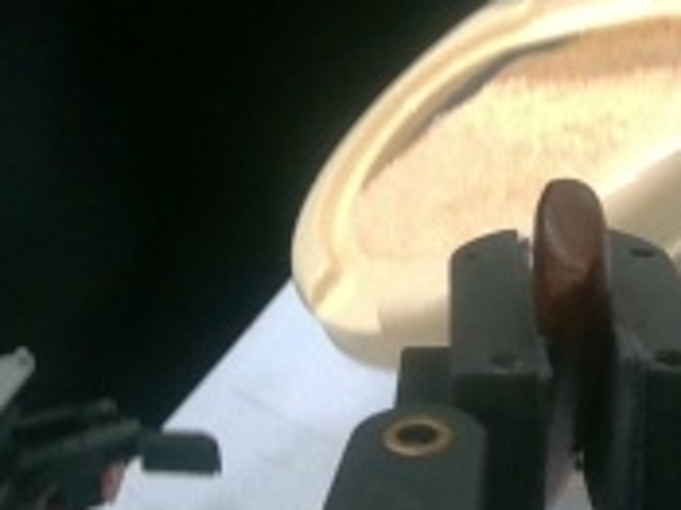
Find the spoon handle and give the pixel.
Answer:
(570,270)

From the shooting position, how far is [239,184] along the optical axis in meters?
1.314

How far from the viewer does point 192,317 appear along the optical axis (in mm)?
1301

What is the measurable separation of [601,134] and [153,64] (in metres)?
1.050

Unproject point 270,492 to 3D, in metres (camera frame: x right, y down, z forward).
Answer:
(-0.038, 0.137, 0.502)

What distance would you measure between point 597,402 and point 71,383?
3.976 ft

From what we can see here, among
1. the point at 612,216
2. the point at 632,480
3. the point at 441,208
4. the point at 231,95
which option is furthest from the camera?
the point at 231,95

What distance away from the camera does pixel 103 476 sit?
45.0cm

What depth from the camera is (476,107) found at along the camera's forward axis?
0.337 m

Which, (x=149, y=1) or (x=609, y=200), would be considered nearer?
(x=609, y=200)

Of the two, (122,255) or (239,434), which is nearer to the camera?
(239,434)

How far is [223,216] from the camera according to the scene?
51.49 inches

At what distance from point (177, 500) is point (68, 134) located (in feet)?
2.452

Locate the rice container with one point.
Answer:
(589,177)

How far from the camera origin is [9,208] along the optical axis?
46.00 inches

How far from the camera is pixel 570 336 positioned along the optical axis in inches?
3.48

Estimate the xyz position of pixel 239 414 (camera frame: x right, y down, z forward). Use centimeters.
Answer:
(-6.6, 10.8, 59.3)

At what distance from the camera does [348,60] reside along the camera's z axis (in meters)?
1.383

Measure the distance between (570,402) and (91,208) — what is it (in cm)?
118.3
